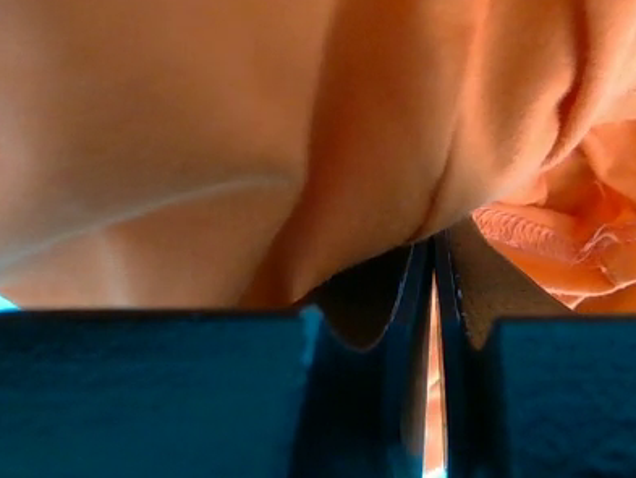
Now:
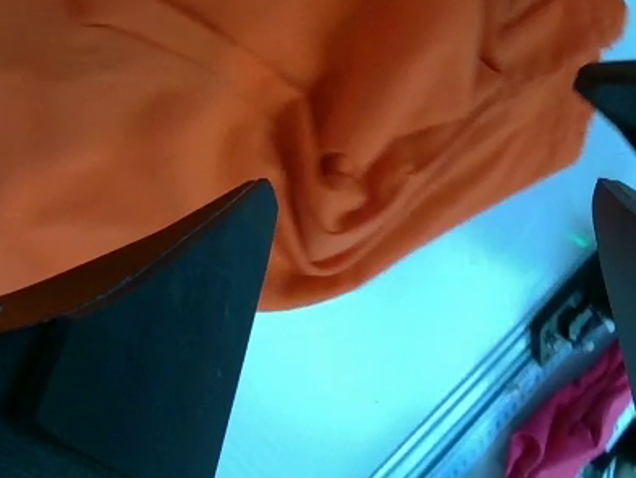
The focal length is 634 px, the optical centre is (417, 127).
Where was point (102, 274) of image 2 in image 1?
on the gripper
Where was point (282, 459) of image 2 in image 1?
out of view
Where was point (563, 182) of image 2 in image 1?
hidden
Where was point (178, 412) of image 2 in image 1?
on the gripper
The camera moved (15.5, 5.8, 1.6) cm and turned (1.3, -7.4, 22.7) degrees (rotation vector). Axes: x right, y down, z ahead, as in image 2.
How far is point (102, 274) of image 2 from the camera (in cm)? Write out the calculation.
Same point in image 1: it moves with the camera, so can't triangulate
Estimated depth ≈ 9.0 cm
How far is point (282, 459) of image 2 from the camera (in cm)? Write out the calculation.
Same point in image 1: out of view, so can't triangulate
Estimated depth ≈ 35.1 cm
